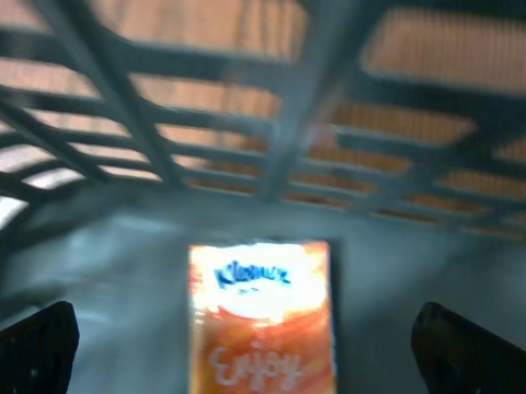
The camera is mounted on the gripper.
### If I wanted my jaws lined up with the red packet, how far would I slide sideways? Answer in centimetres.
About 0.7 cm to the right.

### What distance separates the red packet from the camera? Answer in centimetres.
That's 12.5 cm.

